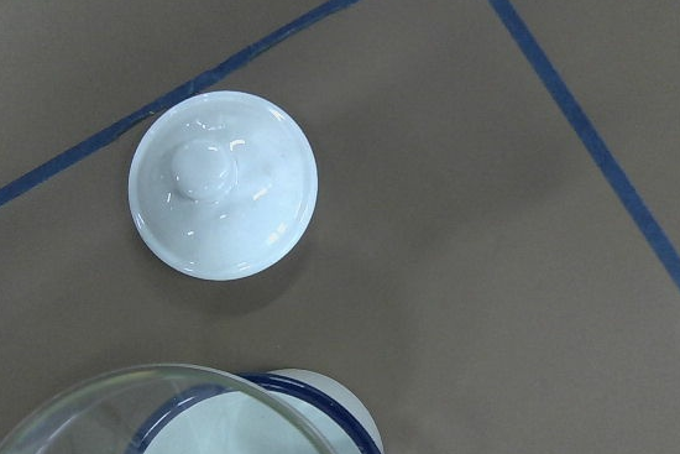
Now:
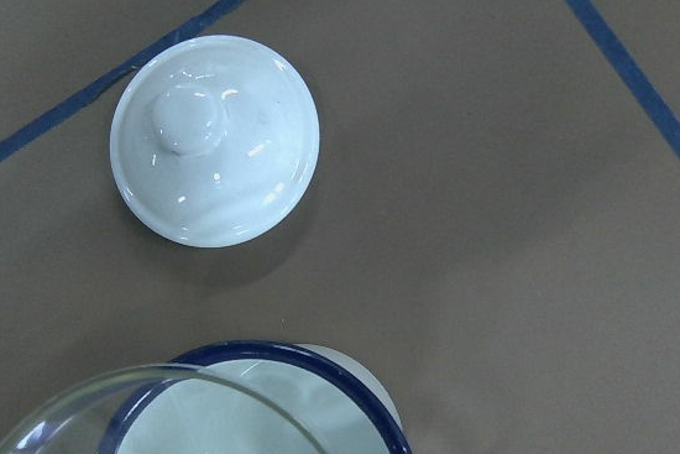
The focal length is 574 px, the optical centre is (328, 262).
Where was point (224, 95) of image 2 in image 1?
[232, 145]
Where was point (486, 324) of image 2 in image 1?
[460, 357]
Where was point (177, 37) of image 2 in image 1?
[192, 87]
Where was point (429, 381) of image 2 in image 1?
[408, 406]
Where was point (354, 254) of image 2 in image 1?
[345, 289]
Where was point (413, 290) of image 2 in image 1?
[396, 323]
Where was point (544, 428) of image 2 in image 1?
[508, 451]
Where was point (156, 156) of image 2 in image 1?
[171, 196]
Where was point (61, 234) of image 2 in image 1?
[78, 261]
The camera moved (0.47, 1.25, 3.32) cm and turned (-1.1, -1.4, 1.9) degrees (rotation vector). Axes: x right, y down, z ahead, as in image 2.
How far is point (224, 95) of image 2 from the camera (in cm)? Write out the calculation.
Match in image 1: (232, 145)
Lens distortion: small
Without the rotation = (232, 145) rotated by (1.1, 1.4, -1.9) degrees = (242, 137)
Disparity in y = 137 - 95 = 42 px
Pixels from centre = 137 - 262 = -125 px
Depth = (focal length · move down - pixels from centre · move ahead) / disparity = (574 · 1.25 - (-125) · 3.32) / 42 = (717.5 - (-415)) / 42 = 1132.5 / 42 = 27.0 cm
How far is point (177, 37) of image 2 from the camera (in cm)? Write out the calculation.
Match in image 1: (192, 87)
Lens distortion: small
Without the rotation = (192, 87) rotated by (1.1, 1.4, -1.9) degrees = (200, 80)
Disparity in y = 80 - 37 = 43 px
Pixels from centre = 80 - 262 = -182 px
Depth = (focal length · move down - pixels from centre · move ahead) / disparity = (574 · 1.25 - (-182) · 3.32) / 43 = (717.5 - (-604.24)) / 43 = 1321.74 / 43 = 30.7 cm
